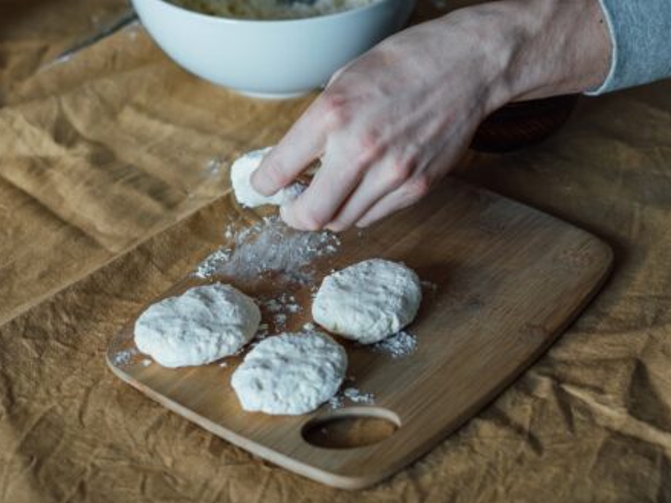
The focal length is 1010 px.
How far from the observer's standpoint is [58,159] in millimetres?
1142

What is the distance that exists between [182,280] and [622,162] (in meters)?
0.51

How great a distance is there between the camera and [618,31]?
97 cm

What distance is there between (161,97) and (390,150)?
465 mm

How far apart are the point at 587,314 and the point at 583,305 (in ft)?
0.04

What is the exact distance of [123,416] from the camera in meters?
0.83

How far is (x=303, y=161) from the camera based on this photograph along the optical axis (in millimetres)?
890

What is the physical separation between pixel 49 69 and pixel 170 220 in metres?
0.37

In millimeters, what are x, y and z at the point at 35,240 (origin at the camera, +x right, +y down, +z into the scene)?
(-305, -11, 1027)

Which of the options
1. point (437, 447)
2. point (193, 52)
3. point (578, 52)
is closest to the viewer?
point (437, 447)

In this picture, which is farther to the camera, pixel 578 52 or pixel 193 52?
pixel 193 52

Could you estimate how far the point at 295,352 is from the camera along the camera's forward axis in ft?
2.73

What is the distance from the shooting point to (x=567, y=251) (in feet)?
3.17

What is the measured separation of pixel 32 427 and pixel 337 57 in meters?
0.55

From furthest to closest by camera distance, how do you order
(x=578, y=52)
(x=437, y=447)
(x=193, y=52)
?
(x=193, y=52), (x=578, y=52), (x=437, y=447)

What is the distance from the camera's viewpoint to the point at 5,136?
116 cm

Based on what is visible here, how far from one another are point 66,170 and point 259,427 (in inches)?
18.3

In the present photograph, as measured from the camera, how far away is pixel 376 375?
846 millimetres

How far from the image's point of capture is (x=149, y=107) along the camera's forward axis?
4.05 feet

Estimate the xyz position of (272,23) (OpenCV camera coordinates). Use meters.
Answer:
(-0.07, -0.25, 1.09)

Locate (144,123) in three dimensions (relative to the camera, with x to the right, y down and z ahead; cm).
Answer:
(-23, -15, 121)

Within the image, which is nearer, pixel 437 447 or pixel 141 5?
pixel 437 447
